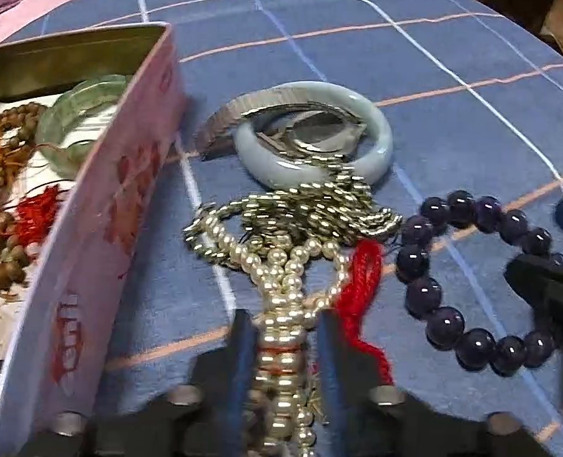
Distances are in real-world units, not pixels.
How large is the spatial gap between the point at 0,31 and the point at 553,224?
104.6 cm

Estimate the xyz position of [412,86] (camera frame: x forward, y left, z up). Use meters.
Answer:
(0.217, -0.081, 0.087)

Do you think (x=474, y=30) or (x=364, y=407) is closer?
(x=364, y=407)

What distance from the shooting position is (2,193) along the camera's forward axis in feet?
0.49

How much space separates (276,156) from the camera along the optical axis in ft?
0.52

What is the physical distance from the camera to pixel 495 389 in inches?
4.46

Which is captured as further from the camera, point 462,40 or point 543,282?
point 462,40

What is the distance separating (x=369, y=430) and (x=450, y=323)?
65 mm

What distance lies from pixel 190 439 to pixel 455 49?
29.4 centimetres

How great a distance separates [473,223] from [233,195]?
0.11 m

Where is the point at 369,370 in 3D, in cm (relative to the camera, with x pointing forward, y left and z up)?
(8.9, -2.2, -3.5)

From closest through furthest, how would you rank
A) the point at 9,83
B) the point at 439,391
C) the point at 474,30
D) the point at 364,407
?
the point at 364,407, the point at 439,391, the point at 9,83, the point at 474,30

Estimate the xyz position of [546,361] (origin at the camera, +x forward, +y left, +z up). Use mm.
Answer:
(117, -103, -52)

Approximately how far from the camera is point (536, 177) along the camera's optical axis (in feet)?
0.57

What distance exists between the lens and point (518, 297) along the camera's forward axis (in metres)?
0.14

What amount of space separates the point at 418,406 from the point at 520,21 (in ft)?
4.66

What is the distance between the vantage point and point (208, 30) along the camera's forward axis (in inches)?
9.77

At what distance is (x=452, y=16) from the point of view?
0.28 meters

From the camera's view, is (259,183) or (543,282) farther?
(259,183)

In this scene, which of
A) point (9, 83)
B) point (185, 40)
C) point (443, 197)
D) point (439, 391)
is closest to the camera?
point (439, 391)

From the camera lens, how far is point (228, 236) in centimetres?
14.4

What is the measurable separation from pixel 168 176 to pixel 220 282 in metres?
0.06

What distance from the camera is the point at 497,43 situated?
258 mm
